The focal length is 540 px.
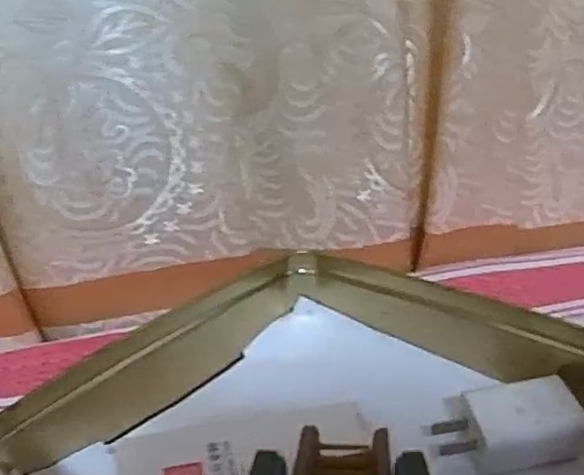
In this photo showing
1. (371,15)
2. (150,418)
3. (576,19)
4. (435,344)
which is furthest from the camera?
(576,19)

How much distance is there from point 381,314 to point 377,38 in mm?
165

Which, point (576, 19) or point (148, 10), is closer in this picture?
point (148, 10)

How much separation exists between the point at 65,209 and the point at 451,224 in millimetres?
259

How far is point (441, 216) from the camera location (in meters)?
0.368

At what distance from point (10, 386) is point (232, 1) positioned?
0.861ft

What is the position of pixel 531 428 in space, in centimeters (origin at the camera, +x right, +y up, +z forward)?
(9.4, -7.3, 18.7)

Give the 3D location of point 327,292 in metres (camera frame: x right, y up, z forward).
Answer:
(0.020, -0.030, 0.297)

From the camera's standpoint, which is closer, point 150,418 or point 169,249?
point 150,418

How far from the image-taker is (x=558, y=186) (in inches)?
15.28

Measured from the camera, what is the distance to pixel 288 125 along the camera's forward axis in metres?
0.336

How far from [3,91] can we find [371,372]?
26.2 centimetres

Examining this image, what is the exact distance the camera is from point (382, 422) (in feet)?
0.743

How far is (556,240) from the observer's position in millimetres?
410

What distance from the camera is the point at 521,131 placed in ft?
1.163

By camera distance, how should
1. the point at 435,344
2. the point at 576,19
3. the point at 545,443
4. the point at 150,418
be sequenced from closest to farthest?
the point at 545,443 → the point at 150,418 → the point at 435,344 → the point at 576,19

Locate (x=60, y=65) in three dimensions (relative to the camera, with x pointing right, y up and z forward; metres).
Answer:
(-0.129, 0.100, 0.272)

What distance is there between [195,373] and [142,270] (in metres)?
0.099

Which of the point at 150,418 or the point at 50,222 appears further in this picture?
the point at 50,222

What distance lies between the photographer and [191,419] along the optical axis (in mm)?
240

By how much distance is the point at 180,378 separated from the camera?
25.2 cm

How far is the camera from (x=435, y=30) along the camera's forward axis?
1.032ft

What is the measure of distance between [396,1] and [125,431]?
0.277 m
